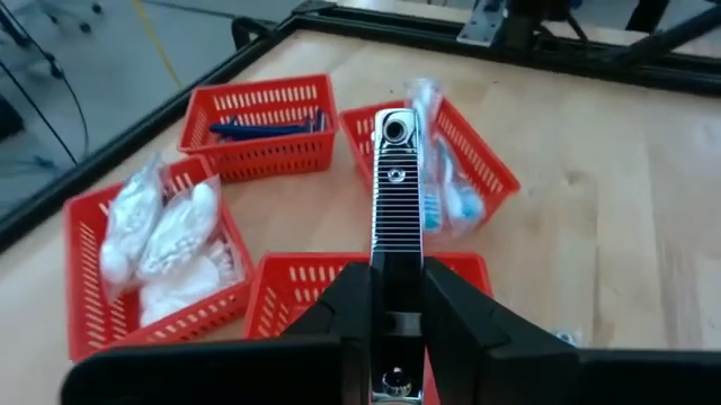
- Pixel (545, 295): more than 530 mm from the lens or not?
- nope
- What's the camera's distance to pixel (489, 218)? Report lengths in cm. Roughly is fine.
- Close to 34 cm.
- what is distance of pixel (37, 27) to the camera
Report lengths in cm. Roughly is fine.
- Somewhere near 298 cm.
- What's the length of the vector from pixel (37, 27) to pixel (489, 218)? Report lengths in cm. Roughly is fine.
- It's about 413 cm.
